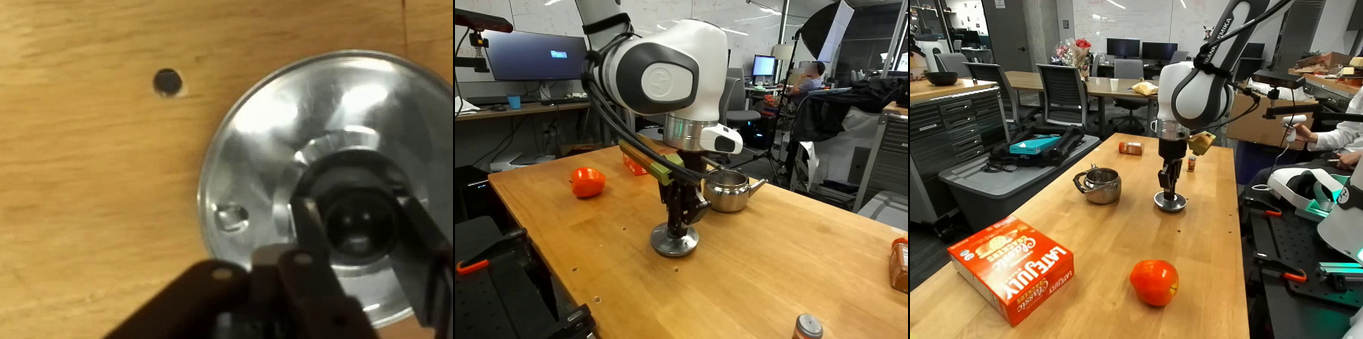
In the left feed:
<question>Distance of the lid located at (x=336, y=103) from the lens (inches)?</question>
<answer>6.7 inches from the camera.</answer>
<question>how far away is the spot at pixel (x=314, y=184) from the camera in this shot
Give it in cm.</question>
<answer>That's 16.8 centimeters.</answer>
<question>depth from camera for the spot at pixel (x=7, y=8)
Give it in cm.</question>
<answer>About 17.7 centimeters.</answer>
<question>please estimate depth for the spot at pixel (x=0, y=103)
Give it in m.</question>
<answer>Roughly 0.185 meters.</answer>
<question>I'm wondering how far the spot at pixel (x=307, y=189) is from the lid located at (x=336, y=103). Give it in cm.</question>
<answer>I get 2.8 centimeters.</answer>
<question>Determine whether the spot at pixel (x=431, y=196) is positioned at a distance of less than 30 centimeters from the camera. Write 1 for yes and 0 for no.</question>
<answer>1</answer>
